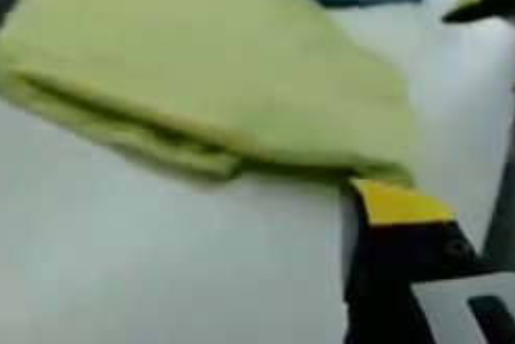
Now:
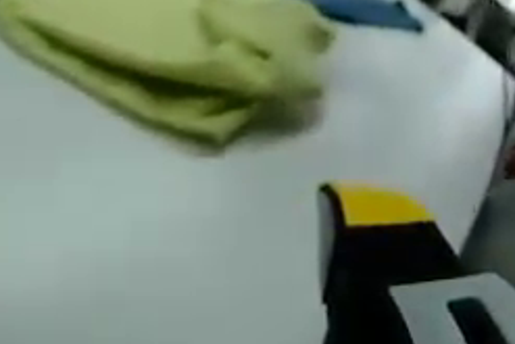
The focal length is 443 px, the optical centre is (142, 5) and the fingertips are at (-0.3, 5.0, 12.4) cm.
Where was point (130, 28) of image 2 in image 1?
[128, 62]
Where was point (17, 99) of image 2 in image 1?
[28, 159]
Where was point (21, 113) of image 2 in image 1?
[35, 174]
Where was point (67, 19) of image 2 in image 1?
[65, 66]
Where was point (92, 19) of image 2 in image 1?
[90, 61]
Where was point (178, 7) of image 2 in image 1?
[173, 28]
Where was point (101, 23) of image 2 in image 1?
[99, 64]
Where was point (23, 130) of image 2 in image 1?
[39, 191]
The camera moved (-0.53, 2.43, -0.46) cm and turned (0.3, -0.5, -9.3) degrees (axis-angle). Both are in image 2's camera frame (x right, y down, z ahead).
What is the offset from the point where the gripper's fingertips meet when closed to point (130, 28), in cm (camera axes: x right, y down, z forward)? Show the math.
Match in image 1: (128, 62)
Lens distortion: small
Corrected for the turn = (128, 62) rotated by (-0.3, 0.5, 9.3) degrees = (123, 62)
Parallax in y = 62 - 28 = 34 px
Pixels from centre = 62 - 5 = 57 px
Depth = (focal length * move down - pixels from centre * move ahead) / parallax = (443 * 2.43 - 57 * (-0.46)) / 34 = (1076.49 - (-26.22)) / 34 = 1102.71 / 34 = 32.4 cm
Right of the camera = (x - centre x) * depth / focal length = (130 - 142) * 32.4 / 443 = -0.9 cm
Down from the camera = (y - centre y) * depth / focal length = (28 - 5) * 32.4 / 443 = 1.7 cm
Offset = (right, down, depth) - fingertips = (-0.9, 1.7, 32.4) - (-0.3, 5.0, 12.4) = (-0.6, -3.3, 20.0) cm
Between the fingers? no
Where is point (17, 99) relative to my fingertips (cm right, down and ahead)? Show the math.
Match in image 1: (28, 159)
Lens distortion: too large to triangulate
Depth ~ 23.3 cm
Right of the camera ~ -6.8 cm
Down from the camera ~ 5.2 cm
Offset = (right, down, depth) - fingertips = (-6.8, 5.2, 23.3) - (-0.3, 5.0, 12.4) = (-6.5, 0.2, 10.9) cm
Between the fingers? no
